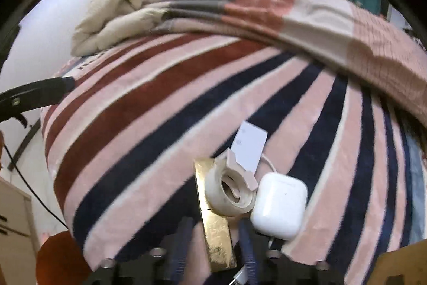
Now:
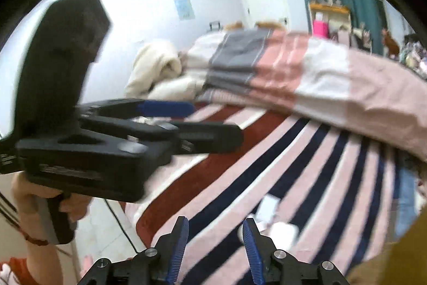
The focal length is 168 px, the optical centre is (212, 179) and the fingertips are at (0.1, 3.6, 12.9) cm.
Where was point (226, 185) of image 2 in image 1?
[174, 110]
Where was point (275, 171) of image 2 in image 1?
[256, 94]
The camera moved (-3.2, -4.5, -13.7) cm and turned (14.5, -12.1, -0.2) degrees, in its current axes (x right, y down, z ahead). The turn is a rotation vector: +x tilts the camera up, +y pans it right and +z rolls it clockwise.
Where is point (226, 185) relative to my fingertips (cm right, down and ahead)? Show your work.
In image 1: (174, 110)
Lens distortion: too large to triangulate
Estimated depth: about 34.1 cm
Right of the camera = (x - centre x) * depth / focal length = (226 - 212) * 34.1 / 168 = 2.8 cm
Down from the camera = (y - centre y) * depth / focal length = (185 - 179) * 34.1 / 168 = 1.2 cm
From the fingertips = (right, down, depth) - fingertips = (2.8, 1.2, 34.1) - (0.1, 3.6, 12.9) = (2.7, -2.4, 21.2) cm
Is that point where the fingertips would close? no
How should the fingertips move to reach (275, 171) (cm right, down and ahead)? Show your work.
In image 1: (256, 94)
Lens distortion: too large to triangulate
Estimated depth: about 33.8 cm
Right of the camera: about 13.4 cm
Down from the camera: about -1.7 cm
From the fingertips = (right, down, depth) - fingertips = (13.4, -1.7, 33.8) - (0.1, 3.6, 12.9) = (13.3, -5.3, 20.9) cm
Is that point where the fingertips would close? no
